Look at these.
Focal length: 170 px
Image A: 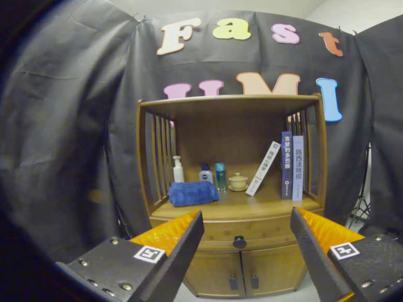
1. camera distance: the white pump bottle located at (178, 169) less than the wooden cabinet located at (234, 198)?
No
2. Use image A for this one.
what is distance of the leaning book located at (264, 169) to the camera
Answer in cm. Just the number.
58.5
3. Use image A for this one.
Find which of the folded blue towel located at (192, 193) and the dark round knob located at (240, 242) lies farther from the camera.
folded blue towel
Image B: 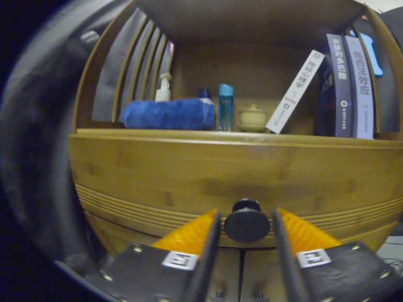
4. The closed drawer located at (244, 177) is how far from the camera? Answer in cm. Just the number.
15.5
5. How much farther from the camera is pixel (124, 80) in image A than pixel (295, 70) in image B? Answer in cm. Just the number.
37.9
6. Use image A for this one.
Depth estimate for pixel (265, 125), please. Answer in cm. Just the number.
74.9
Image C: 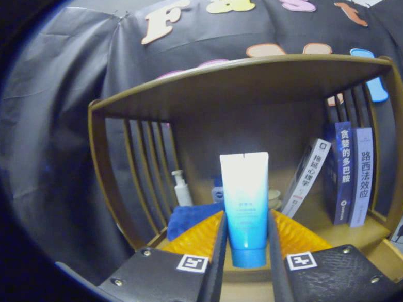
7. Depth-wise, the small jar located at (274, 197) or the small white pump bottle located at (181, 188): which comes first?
small jar
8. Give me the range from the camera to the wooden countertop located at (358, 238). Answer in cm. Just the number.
17.9
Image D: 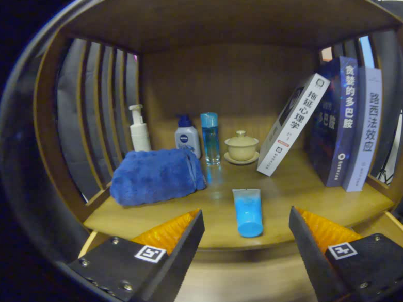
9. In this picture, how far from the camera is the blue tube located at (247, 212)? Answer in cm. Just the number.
18.9
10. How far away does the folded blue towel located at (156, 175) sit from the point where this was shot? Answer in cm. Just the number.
27.2
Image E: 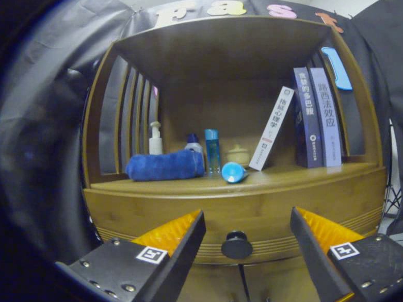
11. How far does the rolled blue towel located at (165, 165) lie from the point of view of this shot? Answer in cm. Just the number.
34.5
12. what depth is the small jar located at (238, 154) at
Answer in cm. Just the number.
45.7
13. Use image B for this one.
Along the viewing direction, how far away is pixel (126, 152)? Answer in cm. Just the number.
18.2
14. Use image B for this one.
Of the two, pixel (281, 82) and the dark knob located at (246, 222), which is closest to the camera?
dark knob located at (246, 222)
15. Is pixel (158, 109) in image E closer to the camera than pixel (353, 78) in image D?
No
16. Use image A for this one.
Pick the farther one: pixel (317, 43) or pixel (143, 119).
pixel (317, 43)
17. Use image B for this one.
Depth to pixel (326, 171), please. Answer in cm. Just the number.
13.3
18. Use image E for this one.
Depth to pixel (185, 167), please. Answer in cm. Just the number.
35.8
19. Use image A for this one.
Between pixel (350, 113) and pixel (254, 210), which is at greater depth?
pixel (350, 113)
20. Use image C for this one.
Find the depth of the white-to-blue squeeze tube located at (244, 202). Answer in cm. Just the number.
11.2
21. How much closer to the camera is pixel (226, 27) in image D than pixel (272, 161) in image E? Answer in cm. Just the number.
25.6
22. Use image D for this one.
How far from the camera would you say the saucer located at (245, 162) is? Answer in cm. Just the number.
38.1
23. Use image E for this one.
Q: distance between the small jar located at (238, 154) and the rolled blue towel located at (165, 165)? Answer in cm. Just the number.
21.0
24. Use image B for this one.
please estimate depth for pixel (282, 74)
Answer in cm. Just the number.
44.5
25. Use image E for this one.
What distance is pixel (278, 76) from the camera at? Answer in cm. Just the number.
52.4
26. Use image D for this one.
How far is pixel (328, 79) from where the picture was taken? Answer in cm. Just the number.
22.1
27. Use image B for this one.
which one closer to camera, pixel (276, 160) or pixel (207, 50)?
pixel (276, 160)
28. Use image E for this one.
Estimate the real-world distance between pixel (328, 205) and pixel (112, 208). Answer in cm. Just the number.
33.8
